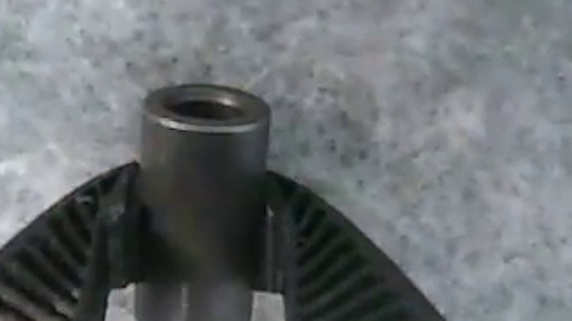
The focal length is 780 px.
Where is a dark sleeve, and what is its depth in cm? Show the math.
Location: (202, 144)
Edge pixels: (144, 215), (266, 216)
Size in pixels = √((266 - 144)² + (216 - 215)²) = 122 px
Physical size ≈ 1.8 cm
Depth = focal length × physical size / size in pixels = 780 × 1.8 / 122 = 11.5 cm
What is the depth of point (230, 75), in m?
0.12
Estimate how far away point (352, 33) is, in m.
0.12
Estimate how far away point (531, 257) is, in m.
0.13
